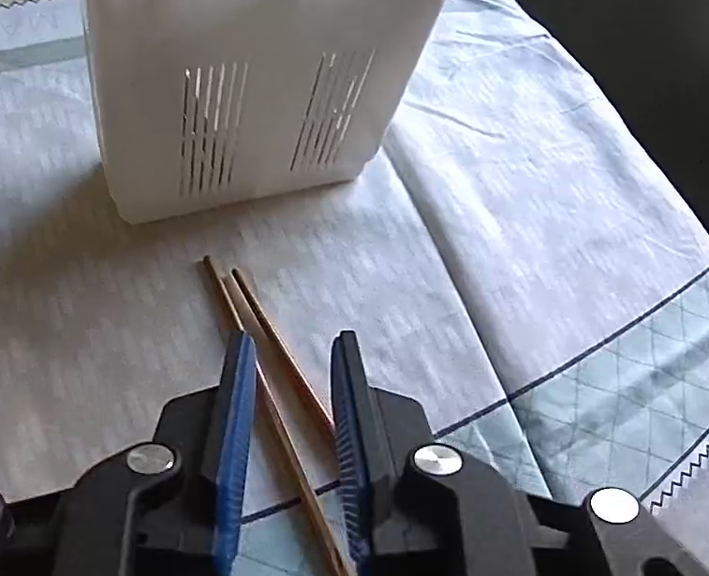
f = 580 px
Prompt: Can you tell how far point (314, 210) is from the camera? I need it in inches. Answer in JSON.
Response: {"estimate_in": 11.4}

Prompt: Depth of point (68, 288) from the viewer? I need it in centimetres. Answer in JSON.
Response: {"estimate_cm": 23.5}

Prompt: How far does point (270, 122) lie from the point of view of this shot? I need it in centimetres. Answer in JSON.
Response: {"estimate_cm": 22.9}

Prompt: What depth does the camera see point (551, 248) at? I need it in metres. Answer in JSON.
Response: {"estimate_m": 0.322}

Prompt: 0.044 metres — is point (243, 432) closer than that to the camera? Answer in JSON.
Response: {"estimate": false}

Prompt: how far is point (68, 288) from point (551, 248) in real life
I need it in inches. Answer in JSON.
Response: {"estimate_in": 10.1}

